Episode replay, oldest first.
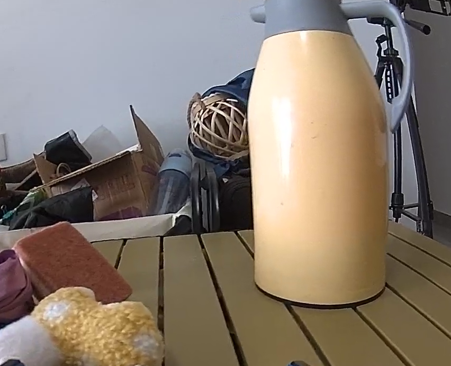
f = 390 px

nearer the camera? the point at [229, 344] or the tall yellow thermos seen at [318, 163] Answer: The point at [229, 344].
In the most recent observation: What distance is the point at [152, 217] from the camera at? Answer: 68.1 cm.
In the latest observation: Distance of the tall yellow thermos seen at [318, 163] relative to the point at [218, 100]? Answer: 76.6 cm.
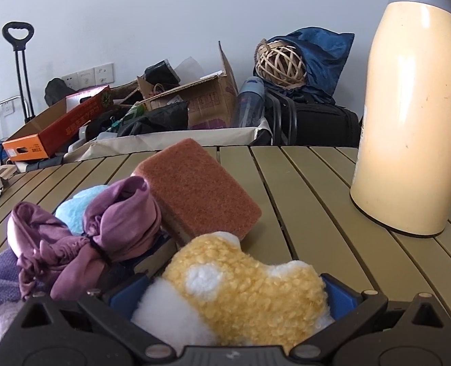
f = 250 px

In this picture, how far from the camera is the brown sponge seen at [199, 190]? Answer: 20.0 cm.
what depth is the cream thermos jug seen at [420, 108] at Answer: 17.5 cm.
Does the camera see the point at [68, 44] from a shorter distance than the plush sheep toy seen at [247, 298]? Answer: No.
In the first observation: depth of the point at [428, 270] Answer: 42.0 cm.
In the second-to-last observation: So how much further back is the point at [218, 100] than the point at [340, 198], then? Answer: 73.1 cm.
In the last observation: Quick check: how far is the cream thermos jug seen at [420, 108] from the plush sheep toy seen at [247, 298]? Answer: 22.1 cm.
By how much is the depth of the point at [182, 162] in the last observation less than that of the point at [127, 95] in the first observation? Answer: 94.2 cm.
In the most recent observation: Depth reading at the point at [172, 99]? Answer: 63.9 cm.
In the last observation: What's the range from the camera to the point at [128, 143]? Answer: 52.3 cm.
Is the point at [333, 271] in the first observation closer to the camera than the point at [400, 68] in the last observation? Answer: No.
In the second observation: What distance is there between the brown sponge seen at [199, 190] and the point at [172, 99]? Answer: 51.1 cm.
